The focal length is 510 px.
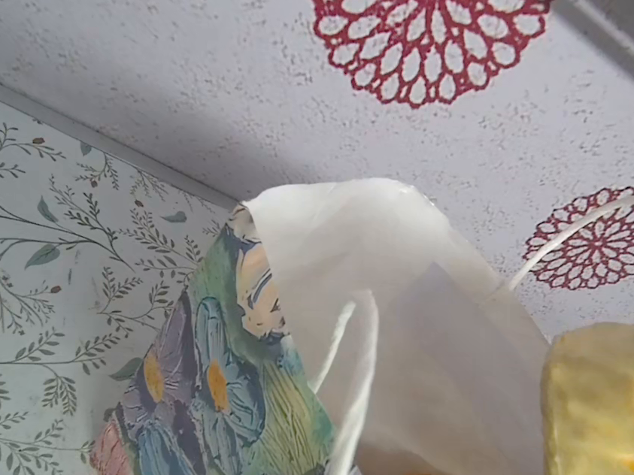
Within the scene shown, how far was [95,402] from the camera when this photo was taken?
0.376m

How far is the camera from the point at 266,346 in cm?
16.9

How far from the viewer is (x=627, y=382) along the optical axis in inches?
6.12

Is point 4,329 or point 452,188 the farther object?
point 452,188

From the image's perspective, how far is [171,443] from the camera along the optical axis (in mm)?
236

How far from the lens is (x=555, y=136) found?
0.538 meters

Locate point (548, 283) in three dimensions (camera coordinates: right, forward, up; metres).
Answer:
(0.313, 0.690, -0.062)

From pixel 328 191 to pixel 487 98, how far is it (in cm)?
33.2

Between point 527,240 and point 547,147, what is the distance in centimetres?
13.0

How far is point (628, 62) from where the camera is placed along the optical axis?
48.1cm

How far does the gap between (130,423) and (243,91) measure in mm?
335

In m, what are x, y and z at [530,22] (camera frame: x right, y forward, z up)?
(0.185, 0.463, 0.172)

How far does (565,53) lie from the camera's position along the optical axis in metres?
0.480

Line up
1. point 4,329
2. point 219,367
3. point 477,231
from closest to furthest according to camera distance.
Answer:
1. point 219,367
2. point 4,329
3. point 477,231

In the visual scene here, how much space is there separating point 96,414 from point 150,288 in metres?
0.120

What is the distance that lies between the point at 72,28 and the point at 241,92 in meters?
0.159

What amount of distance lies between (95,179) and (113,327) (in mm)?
150

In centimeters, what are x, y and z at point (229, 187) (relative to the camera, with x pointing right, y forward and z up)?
(-10.4, 59.4, 5.1)

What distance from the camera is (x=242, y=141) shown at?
556mm

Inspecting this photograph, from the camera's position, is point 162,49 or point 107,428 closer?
point 107,428

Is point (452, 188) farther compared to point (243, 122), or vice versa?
point (452, 188)

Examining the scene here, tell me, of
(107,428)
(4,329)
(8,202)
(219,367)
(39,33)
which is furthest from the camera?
(39,33)

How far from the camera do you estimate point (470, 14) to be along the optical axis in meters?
0.462
